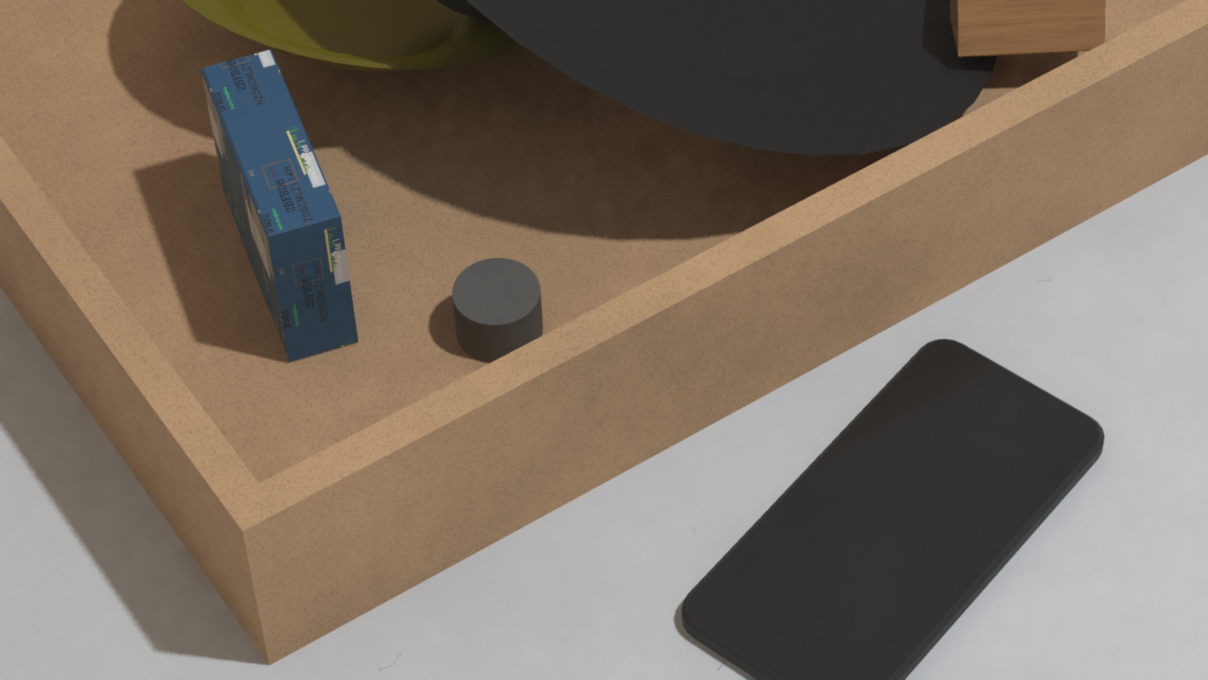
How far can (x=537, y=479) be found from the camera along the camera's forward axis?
1027 mm

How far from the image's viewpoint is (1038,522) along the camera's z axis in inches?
40.56

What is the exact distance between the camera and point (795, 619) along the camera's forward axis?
1.004m

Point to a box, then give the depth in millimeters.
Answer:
(280, 205), 1041 millimeters

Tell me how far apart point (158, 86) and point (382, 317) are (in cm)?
15.0

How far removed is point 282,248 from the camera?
1.040 meters

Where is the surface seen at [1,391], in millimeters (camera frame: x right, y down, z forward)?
(-214, 18, 1085)

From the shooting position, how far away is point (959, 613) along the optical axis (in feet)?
3.309

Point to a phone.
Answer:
(895,524)

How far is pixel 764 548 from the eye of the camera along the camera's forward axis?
1.022m

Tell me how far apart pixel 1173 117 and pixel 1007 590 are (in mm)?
201

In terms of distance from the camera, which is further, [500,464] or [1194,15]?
[1194,15]

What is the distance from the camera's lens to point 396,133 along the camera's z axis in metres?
1.156

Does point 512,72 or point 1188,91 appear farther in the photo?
point 512,72

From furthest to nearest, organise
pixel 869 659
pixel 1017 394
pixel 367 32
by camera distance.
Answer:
1. pixel 367 32
2. pixel 1017 394
3. pixel 869 659

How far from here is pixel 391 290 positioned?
1.106m

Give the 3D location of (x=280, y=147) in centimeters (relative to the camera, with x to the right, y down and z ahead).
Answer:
(-11.2, -6.6, 105.9)

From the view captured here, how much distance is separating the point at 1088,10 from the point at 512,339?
251 millimetres

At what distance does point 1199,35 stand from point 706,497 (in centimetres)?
24.2
